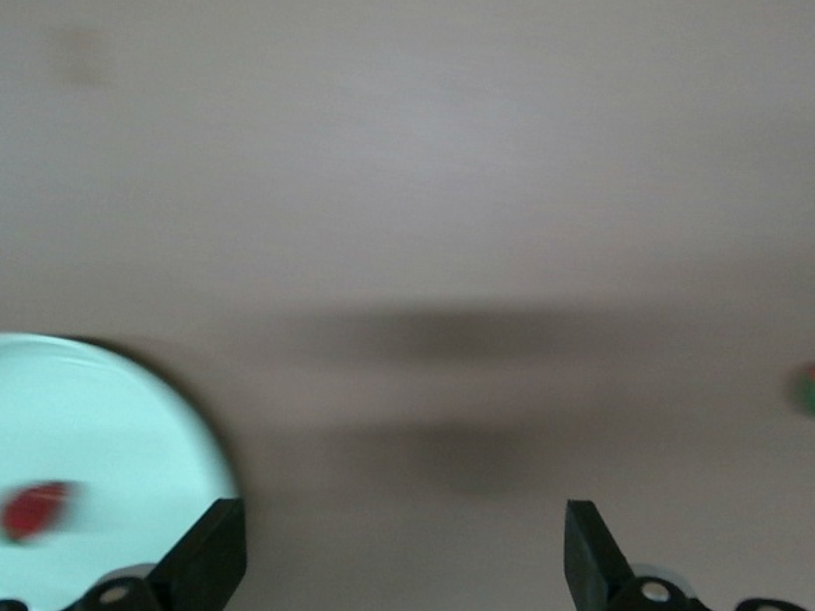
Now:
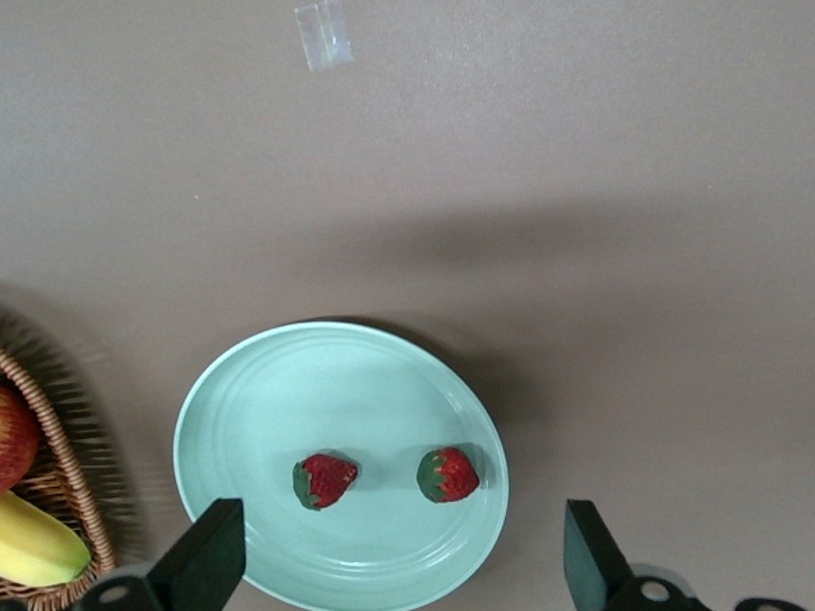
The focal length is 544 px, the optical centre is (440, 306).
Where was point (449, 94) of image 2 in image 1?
[207, 129]
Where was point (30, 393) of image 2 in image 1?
out of view
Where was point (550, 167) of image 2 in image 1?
[300, 207]
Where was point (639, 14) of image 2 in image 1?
[382, 77]
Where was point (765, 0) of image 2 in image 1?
[491, 79]
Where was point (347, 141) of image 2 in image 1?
[106, 163]
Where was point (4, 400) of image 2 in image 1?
out of view
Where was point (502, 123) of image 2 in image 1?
[256, 162]
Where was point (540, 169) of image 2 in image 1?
[291, 209]
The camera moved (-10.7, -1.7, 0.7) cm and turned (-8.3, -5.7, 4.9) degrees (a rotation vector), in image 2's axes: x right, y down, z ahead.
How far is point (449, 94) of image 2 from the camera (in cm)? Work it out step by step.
In image 1: (207, 129)
Lens distortion: small
Corrected for the turn = (207, 129) rotated by (8.3, 5.7, -4.9) degrees = (240, 65)
Disparity in x = 240 - 449 = -209 px
Pixels from centre = 240 - 440 = -200 px
Depth = (focal length · move right - pixels from centre · move ahead) / disparity = (544 · (-10.7) - (-200) · 0.7) / (-209) = (-5820.8 - (-140)) / (-209) = -5680.8 / (-209) = 27.2 cm
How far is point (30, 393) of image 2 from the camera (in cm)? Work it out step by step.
In image 1: out of view, so can't triangulate
Estimated depth ≈ 30.2 cm
